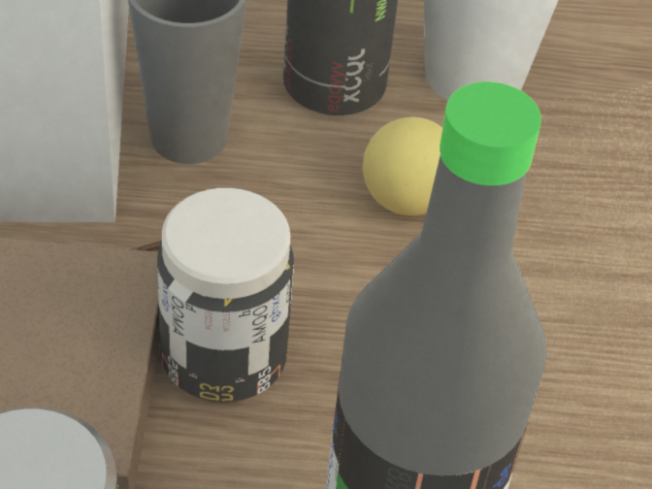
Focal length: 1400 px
depth to the bottle located at x=448, y=321:
486 mm.
further back: the jar located at x=224, y=294 or the ball located at x=403, y=164:
The ball.
est. distance the ball located at x=403, y=164 to the point at x=234, y=117:
136 mm.
the point at x=234, y=117 depth (from camera):
868 mm.
the point at x=127, y=91 camera depth:
878 mm.
d(the jar located at x=224, y=294, the point at x=67, y=160):
158 mm.
